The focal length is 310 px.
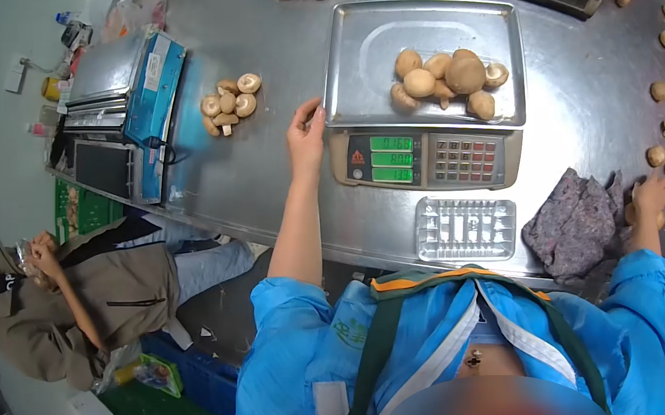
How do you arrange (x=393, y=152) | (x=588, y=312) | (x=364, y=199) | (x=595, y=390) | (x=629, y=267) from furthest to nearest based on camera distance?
(x=364, y=199) > (x=393, y=152) > (x=629, y=267) > (x=588, y=312) > (x=595, y=390)

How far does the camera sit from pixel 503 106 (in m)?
0.409

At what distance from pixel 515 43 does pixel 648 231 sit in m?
0.408

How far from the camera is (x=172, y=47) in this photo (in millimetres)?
678

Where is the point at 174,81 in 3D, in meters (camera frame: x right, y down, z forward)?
(-0.456, -0.331, 0.719)

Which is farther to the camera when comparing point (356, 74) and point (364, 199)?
point (364, 199)

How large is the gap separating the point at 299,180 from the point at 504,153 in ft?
1.122

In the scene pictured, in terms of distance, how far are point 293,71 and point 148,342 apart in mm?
2238

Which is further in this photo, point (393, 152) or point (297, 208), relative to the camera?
point (393, 152)

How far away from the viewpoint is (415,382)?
0.598ft

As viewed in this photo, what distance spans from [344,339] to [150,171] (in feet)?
2.367

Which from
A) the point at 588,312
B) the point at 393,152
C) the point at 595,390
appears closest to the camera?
the point at 595,390

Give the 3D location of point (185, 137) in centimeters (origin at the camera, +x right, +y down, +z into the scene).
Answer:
(-41.3, -18.1, 76.2)

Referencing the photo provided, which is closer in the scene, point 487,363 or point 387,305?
point 487,363

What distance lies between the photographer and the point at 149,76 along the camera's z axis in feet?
2.079

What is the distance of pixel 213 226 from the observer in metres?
0.685

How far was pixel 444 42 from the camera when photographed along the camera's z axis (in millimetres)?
438

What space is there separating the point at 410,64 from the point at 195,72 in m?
0.675

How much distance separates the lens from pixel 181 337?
1.931 meters

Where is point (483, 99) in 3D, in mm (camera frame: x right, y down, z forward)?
(214, -157, 385)

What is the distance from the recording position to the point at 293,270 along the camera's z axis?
0.432 m

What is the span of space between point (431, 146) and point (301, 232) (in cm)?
25.8

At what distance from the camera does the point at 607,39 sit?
40.6cm
